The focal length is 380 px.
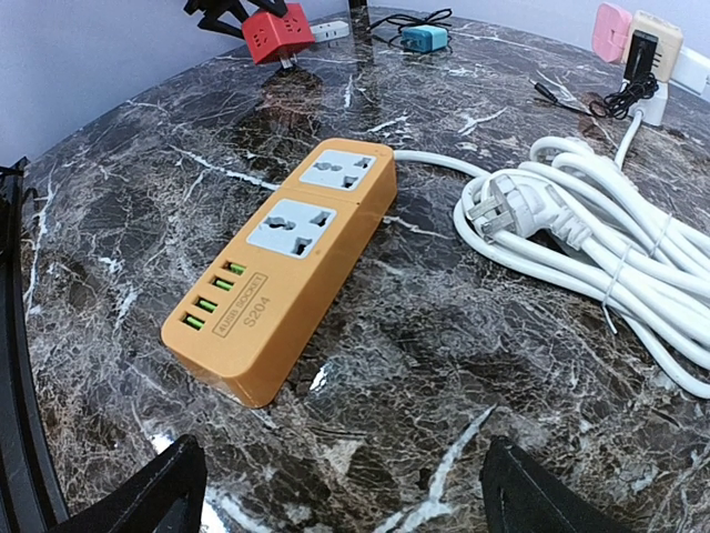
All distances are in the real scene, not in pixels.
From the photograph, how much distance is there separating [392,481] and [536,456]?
5.7 centimetres

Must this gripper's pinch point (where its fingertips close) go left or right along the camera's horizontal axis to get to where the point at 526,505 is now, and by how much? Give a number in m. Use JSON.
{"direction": "right", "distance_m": 0.040}

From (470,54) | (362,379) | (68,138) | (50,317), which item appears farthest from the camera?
(68,138)

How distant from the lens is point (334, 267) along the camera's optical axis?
17.5 centimetres

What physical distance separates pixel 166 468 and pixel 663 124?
0.45 meters

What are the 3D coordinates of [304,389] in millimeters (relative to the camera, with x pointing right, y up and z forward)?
(-17, -52, 157)

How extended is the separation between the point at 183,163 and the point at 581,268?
30.5 centimetres

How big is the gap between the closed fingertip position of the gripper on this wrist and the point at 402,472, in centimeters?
4.8

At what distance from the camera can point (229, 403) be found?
155 millimetres

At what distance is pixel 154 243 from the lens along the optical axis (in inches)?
9.28

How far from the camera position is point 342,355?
165 mm

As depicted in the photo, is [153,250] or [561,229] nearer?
[561,229]

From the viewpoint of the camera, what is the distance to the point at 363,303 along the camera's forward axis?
7.16 inches

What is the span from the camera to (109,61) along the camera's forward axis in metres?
0.46

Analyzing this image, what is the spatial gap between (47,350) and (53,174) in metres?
0.29

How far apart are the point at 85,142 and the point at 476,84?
18.67 inches

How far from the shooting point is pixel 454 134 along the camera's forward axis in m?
0.27

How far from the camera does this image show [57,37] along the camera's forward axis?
38.0 cm

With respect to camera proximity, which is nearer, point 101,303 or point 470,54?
point 101,303

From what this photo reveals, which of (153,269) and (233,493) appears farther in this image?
(153,269)

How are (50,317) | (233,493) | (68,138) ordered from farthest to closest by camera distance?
(68,138)
(50,317)
(233,493)

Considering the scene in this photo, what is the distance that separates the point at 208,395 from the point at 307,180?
0.12 metres

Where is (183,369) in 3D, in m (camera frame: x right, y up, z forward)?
(-0.078, -0.049, 0.169)

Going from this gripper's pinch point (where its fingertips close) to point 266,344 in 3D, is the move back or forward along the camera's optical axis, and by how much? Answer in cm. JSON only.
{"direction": "forward", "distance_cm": 4.6}

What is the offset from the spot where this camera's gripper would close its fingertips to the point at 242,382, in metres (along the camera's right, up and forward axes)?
(-0.038, 0.009, 0.040)

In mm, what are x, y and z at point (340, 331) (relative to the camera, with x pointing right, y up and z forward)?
(-2, -29, 174)

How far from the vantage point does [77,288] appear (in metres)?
0.22
